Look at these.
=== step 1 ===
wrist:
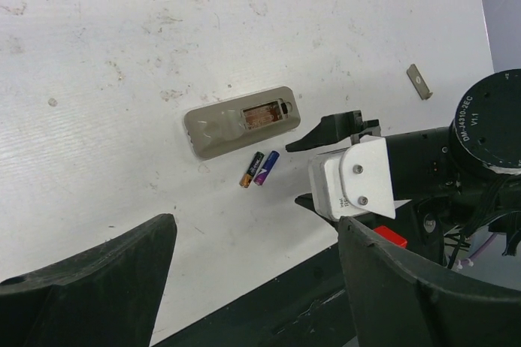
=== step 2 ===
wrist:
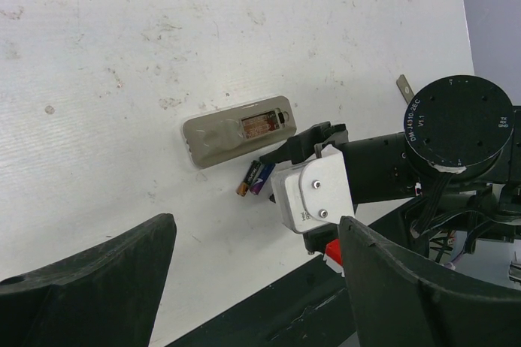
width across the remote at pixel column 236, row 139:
5.0 centimeters
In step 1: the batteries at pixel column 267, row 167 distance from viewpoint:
36.6 centimeters
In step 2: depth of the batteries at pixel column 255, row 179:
36.8 centimeters
